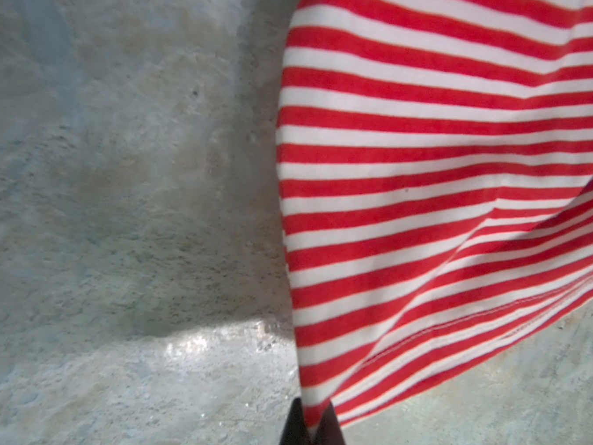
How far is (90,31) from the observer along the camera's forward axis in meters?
0.088

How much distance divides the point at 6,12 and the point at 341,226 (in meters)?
0.108

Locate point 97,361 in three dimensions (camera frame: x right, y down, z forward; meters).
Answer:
(-0.071, 0.047, 0.106)

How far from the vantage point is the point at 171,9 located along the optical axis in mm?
92

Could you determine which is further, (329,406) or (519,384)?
(519,384)

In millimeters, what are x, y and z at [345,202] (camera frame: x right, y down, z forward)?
(18, -6, 108)

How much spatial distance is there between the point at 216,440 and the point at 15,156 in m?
0.122

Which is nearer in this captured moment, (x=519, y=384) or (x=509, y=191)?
(x=509, y=191)

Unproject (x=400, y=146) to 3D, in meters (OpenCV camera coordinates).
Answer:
(0.038, -0.025, 0.108)

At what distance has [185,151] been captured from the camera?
100 millimetres

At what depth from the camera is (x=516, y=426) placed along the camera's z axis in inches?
7.24

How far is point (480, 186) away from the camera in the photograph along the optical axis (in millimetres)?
117

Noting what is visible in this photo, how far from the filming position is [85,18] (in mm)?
87

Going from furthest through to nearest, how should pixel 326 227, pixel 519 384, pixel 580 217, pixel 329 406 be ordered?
pixel 519 384 → pixel 580 217 → pixel 326 227 → pixel 329 406

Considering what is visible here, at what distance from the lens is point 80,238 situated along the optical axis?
0.319 feet

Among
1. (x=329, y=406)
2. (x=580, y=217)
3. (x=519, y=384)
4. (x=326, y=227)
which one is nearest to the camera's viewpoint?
(x=329, y=406)

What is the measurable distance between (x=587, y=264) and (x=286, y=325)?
158 mm

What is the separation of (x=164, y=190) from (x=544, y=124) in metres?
0.152

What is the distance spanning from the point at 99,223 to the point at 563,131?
0.602 ft

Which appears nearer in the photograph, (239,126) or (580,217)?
(239,126)

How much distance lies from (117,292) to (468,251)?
0.142m

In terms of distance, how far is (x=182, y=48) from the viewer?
9.4cm

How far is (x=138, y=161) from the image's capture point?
3.82 inches
